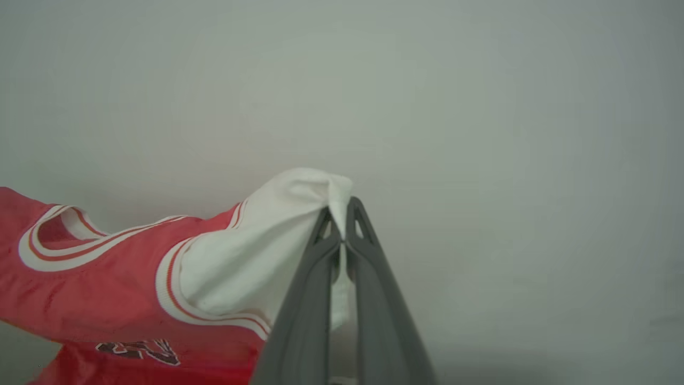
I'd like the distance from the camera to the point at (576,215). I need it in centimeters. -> 25.1 centimeters
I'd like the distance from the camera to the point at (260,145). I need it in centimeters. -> 25.5 centimeters
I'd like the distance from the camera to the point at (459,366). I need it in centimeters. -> 41.0 centimeters
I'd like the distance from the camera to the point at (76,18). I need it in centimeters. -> 21.6 centimeters
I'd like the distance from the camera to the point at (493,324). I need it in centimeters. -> 34.8 centimeters
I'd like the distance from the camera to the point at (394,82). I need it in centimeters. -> 21.4 centimeters
